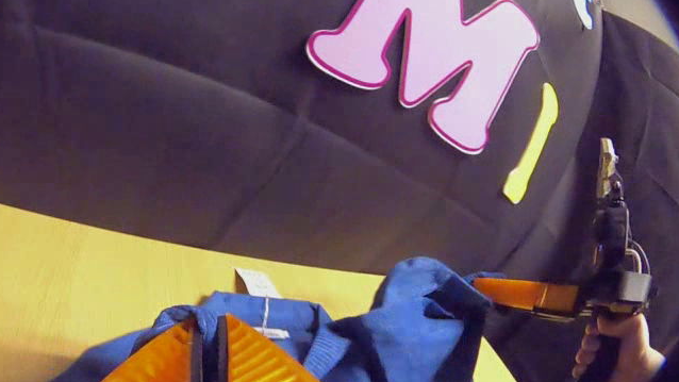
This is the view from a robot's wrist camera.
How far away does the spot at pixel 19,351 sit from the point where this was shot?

It's 18 cm away.

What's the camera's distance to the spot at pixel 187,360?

Depth: 9 cm.

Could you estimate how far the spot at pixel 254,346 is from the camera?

Around 11 cm.

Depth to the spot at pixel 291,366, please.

Looks like 10 cm.

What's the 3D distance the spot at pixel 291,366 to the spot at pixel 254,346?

2 cm or so.

